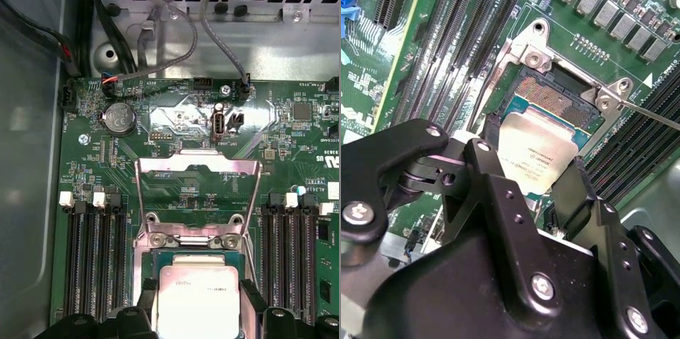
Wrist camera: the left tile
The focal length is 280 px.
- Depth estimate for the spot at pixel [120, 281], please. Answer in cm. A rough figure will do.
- Looks like 18 centimeters.
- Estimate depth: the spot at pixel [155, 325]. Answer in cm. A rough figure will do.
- 14 centimeters.
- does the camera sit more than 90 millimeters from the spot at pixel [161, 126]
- yes
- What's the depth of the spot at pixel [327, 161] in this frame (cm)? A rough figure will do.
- Depth: 18 centimeters.
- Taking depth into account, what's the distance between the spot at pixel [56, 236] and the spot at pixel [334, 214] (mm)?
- My estimate is 168 millimeters.
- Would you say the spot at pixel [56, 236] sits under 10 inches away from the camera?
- yes
